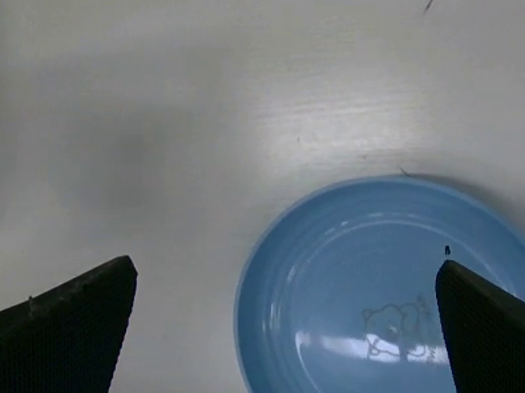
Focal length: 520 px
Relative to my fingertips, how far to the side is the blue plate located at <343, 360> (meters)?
Right 0.031 meters
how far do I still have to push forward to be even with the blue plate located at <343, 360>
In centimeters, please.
About 5.8 centimeters
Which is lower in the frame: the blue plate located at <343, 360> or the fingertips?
The blue plate located at <343, 360>
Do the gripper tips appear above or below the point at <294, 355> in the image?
Above
